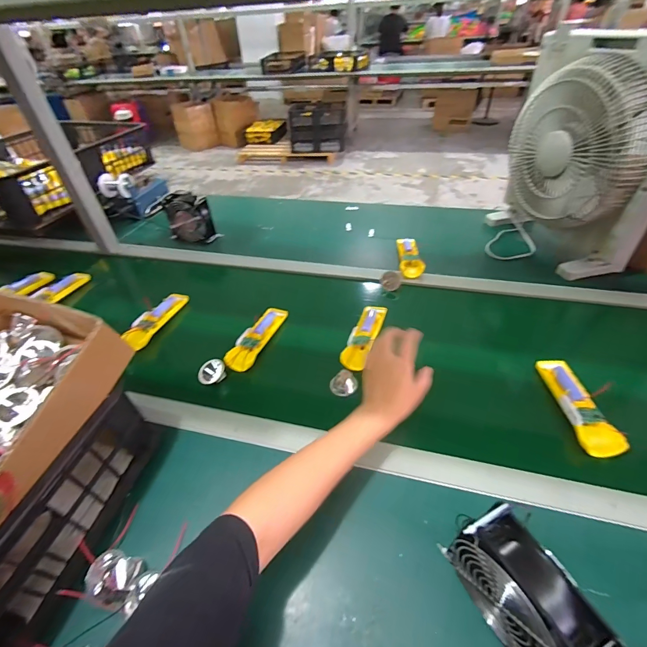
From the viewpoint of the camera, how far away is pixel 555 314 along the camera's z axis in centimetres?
82.6

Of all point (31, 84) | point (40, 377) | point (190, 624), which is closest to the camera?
point (190, 624)

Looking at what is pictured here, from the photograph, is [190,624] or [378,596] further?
[378,596]

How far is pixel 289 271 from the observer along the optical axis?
0.84 meters

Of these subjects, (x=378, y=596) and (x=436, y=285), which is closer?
(x=378, y=596)

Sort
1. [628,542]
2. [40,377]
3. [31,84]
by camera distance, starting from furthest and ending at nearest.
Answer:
[31,84]
[628,542]
[40,377]

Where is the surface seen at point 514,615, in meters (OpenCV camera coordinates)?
(0.169, 0.258, 0.302)

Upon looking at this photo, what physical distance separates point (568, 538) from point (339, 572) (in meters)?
0.30

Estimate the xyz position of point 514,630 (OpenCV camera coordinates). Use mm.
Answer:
(171, 275, 307)

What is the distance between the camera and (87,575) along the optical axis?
1.200ft

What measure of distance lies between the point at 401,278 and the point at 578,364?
22.07 inches

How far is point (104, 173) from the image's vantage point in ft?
3.31

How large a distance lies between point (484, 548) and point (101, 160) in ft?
4.24

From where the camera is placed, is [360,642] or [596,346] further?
[596,346]

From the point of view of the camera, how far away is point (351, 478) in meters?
0.47

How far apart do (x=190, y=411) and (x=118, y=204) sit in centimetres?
84.1

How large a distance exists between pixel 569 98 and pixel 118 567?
3.392ft

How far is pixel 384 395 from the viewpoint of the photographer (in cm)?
46.4

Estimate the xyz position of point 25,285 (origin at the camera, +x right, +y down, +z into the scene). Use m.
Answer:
(-0.680, -0.086, 0.780)

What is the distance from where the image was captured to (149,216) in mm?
1056

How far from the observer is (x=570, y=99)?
0.67 m

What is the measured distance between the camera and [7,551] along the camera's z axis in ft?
1.03

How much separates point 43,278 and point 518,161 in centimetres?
116.6
